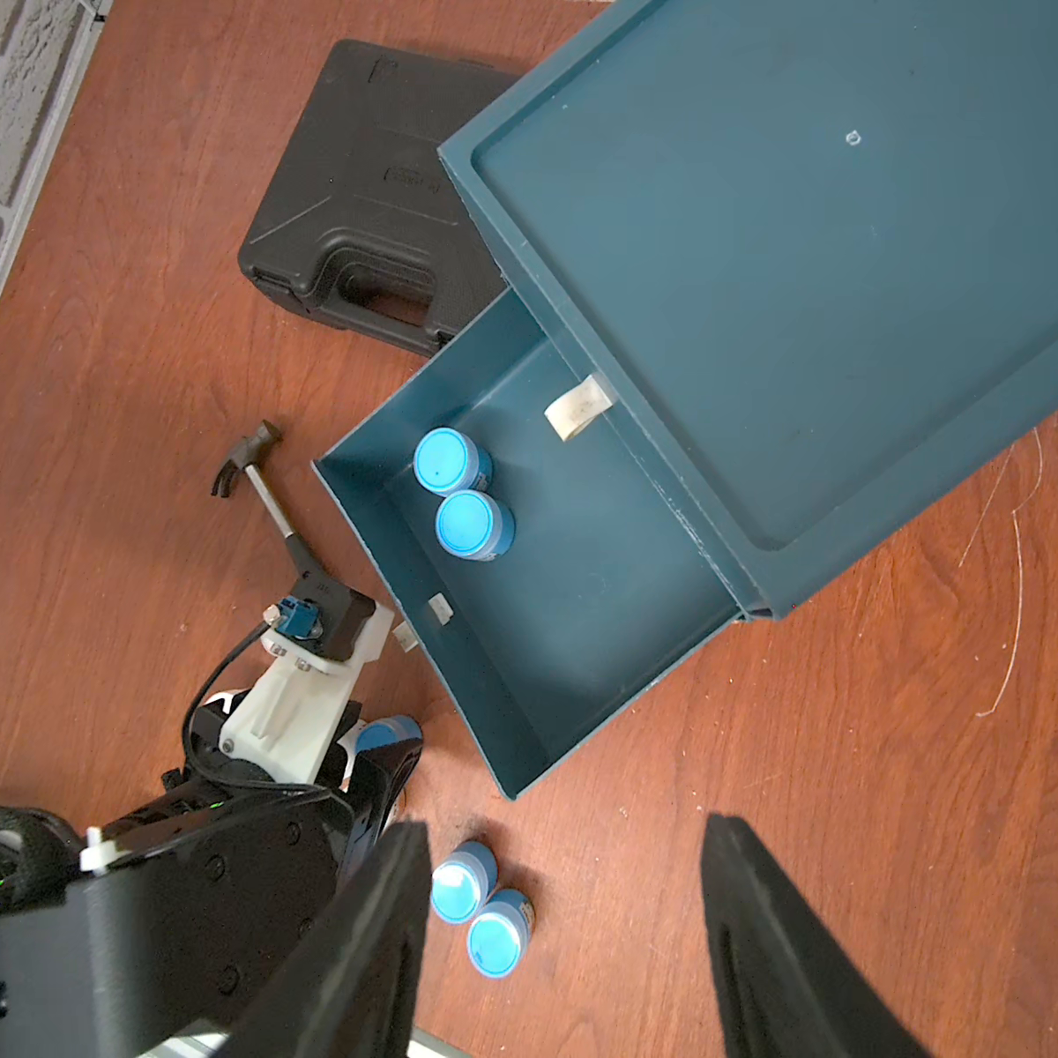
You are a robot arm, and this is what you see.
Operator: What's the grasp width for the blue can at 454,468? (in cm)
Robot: 4.4
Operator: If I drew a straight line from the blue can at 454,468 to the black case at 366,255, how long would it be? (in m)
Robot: 0.176
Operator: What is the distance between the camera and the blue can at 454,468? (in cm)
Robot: 32.7
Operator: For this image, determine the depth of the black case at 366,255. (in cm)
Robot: 40.1
